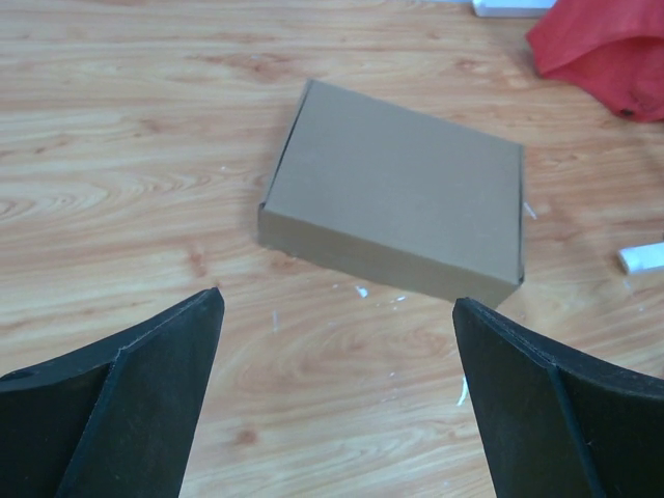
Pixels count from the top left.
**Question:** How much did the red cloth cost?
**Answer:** Can't tell from the photo.

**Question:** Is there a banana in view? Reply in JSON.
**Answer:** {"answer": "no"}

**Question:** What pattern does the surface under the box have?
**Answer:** It has a wood-grain pattern.

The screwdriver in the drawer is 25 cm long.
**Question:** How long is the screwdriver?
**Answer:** 25 cm

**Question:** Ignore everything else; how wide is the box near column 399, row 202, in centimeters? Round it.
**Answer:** 26 cm

